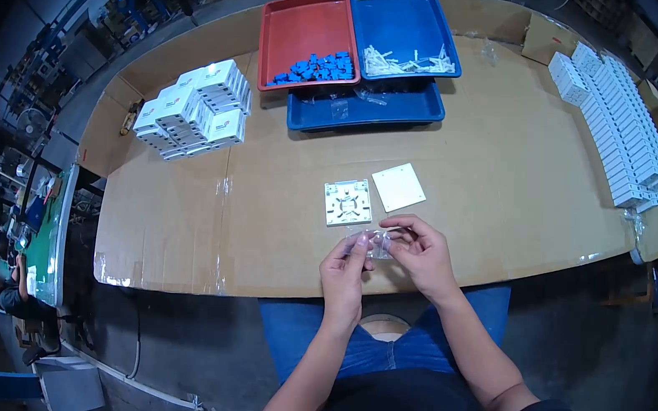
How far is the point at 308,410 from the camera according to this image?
0.315 metres

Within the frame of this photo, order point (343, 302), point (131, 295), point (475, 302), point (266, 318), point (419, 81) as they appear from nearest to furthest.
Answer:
point (343, 302), point (475, 302), point (266, 318), point (419, 81), point (131, 295)

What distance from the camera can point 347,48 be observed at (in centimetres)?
55.7

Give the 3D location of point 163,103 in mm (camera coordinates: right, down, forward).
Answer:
(-395, -254, 487)

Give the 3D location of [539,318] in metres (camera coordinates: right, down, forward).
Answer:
(1.155, 0.587, 0.947)

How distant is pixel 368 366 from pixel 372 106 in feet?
1.831

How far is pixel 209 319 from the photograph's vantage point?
1.171m

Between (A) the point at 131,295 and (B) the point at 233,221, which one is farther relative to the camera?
(A) the point at 131,295

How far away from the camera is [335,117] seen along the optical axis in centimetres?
58.1

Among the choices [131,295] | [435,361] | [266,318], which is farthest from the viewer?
[131,295]

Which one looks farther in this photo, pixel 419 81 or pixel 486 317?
pixel 419 81

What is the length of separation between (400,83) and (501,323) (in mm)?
620

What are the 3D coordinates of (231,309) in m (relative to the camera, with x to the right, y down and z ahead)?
(-0.494, 0.514, 1.150)

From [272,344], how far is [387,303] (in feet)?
2.526

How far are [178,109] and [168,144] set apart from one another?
6.08 inches

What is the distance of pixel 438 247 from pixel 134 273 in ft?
2.419

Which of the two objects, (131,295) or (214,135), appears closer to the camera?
(214,135)

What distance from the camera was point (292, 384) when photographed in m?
0.322

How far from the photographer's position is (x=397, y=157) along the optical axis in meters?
0.533

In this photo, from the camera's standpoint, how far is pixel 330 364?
1.107 ft

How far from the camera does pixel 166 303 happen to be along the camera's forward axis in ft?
4.064

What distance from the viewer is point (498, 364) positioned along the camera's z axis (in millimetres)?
287

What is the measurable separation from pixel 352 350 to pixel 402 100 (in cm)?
57.0
